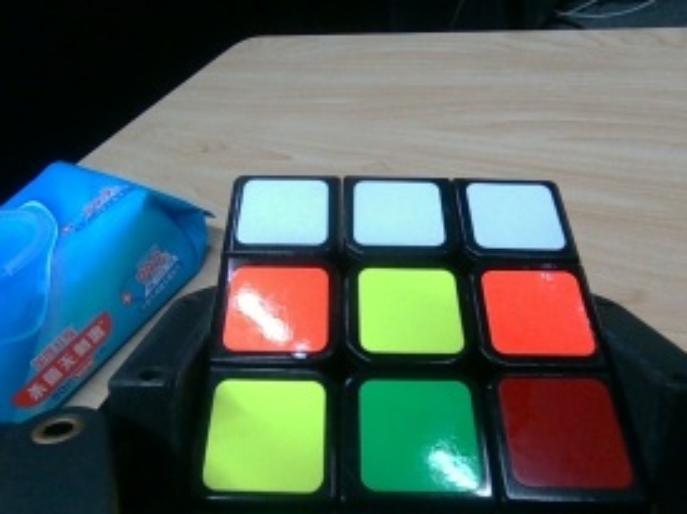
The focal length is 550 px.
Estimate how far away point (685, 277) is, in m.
0.231
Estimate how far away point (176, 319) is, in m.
0.089
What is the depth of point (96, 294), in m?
0.279
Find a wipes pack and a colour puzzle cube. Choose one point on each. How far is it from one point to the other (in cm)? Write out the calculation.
Wipes pack: at (28, 292), depth ≈ 26.3 cm
Colour puzzle cube: at (414, 432), depth ≈ 7.7 cm
Difference in the image plane ≈ 16.1 cm
Depth difference = 26.3 - 7.7 = 18.6 cm
Distance = √(difference in the image plane² + depth difference²) = √(16.1² + 18.6²) = 24.6 cm
